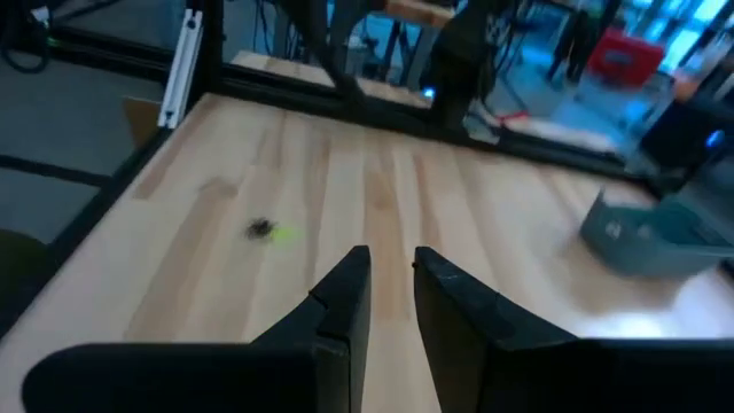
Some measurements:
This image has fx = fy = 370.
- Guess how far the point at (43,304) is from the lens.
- 25.1 cm
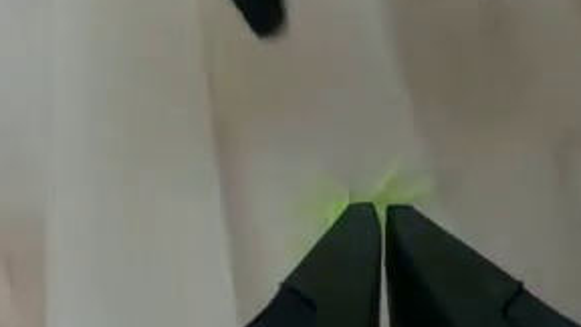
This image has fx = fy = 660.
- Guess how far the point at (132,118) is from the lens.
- 16.4 cm
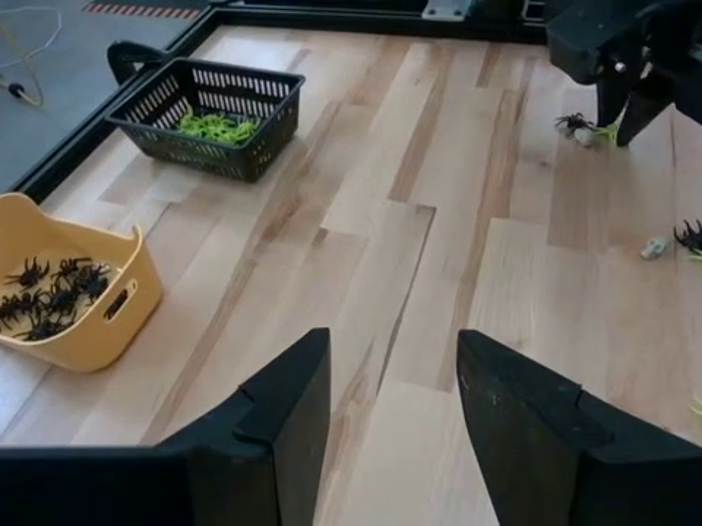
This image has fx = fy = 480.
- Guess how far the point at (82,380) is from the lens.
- 32.0 cm
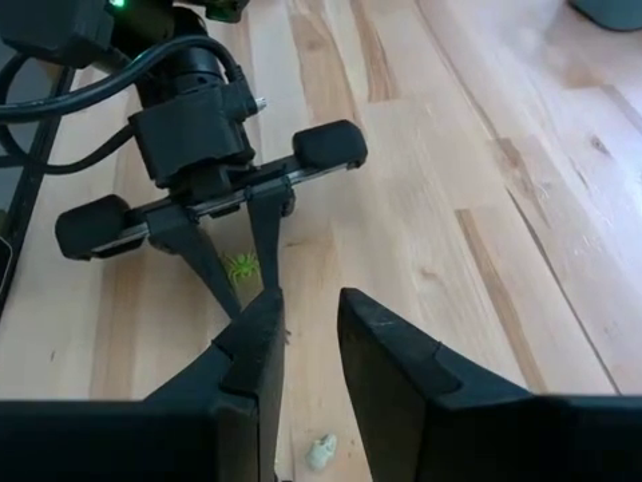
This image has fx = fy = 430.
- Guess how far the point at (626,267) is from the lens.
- 29.2 cm
